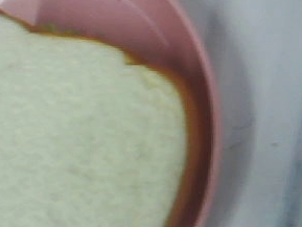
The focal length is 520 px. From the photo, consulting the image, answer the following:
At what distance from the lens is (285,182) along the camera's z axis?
24.9cm

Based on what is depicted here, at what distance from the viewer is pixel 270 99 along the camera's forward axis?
0.834 ft

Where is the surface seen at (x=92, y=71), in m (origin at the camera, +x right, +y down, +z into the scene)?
(-0.026, -0.018, 0.227)

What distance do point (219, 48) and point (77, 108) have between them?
82 millimetres

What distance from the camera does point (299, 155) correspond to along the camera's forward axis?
0.25m

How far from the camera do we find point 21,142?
234mm

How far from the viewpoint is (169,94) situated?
0.22 meters

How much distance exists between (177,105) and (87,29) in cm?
9.1

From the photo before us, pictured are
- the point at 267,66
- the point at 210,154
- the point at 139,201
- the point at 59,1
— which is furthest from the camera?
the point at 59,1

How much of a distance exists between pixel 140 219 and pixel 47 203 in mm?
43

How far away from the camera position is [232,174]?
0.843ft

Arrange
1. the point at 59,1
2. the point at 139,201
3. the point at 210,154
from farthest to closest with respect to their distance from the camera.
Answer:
the point at 59,1 → the point at 210,154 → the point at 139,201

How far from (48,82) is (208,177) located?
0.272 ft

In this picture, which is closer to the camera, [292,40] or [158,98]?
[158,98]

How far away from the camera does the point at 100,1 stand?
10.92 inches

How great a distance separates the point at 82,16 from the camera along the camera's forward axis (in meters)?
0.28

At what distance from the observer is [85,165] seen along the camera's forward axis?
22.3 cm

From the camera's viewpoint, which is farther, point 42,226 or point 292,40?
point 292,40

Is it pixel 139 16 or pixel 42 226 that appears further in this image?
pixel 139 16

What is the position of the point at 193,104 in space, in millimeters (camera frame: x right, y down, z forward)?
(18, -4, 220)

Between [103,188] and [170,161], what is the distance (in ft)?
0.10

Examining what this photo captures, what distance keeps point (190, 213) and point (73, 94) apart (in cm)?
7.4

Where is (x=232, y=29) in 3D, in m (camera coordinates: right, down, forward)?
(0.041, -0.042, 0.263)
